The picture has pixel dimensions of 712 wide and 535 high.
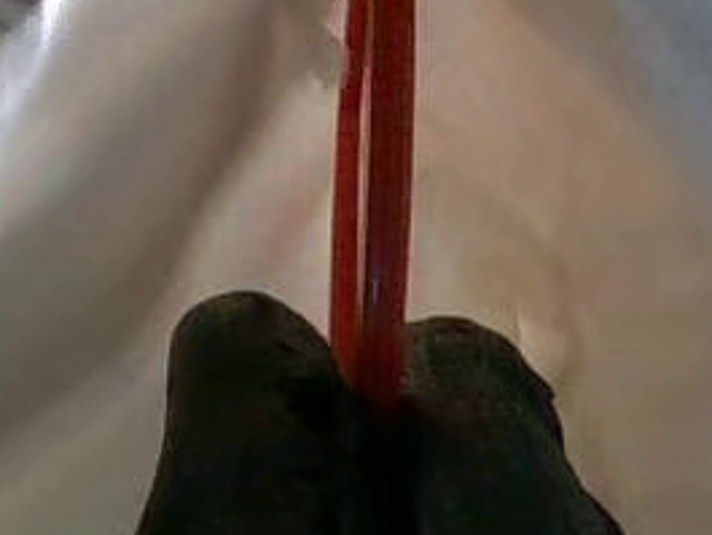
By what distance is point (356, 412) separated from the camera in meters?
0.08

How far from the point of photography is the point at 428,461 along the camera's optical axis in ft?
0.24

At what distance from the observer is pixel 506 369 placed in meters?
0.08

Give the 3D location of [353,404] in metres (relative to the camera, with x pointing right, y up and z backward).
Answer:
(0.000, -0.010, -0.077)

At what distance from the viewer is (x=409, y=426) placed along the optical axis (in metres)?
0.08

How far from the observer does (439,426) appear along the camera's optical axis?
76mm

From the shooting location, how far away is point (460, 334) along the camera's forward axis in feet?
0.28

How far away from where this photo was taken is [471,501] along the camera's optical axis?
0.07 meters

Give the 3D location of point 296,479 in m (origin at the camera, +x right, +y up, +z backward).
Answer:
(-0.004, -0.013, -0.065)

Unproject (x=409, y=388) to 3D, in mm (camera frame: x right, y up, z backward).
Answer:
(4, -9, -81)

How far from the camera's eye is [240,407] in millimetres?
73

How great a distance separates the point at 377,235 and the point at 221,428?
2.2 centimetres

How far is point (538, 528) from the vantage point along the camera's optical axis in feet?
0.21
